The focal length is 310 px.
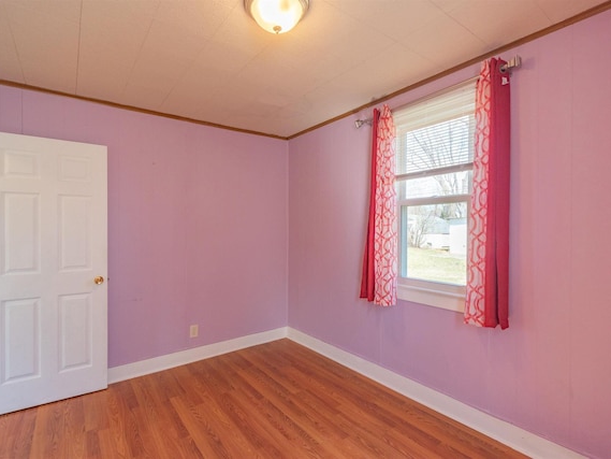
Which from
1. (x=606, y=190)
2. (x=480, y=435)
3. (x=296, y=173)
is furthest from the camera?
(x=296, y=173)

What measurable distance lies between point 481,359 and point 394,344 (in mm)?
697

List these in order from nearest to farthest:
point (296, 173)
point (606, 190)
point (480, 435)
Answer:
1. point (606, 190)
2. point (480, 435)
3. point (296, 173)

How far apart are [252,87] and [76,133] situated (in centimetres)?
156

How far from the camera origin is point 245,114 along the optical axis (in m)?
3.07

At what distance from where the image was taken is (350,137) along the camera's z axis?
3.08 m

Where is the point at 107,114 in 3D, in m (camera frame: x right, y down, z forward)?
(-1.77, -1.03, 2.75)

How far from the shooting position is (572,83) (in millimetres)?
1765

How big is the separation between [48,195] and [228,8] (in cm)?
198

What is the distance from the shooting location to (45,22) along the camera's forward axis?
1.68 meters

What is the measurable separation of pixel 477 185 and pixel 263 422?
7.09 feet

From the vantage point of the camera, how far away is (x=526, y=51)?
1929mm

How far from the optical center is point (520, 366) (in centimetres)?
196

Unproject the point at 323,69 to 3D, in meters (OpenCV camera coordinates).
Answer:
(0.13, -1.14, 2.23)

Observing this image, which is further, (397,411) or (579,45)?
(397,411)

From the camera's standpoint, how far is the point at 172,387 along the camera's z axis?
2.64m

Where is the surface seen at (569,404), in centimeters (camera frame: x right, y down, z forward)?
(147, 97, 177)

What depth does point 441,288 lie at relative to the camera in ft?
7.81

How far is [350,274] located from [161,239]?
1.89m

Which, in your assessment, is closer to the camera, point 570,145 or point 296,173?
point 570,145

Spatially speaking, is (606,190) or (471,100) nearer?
(606,190)

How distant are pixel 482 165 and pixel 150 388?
3069mm

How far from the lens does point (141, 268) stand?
2912 mm
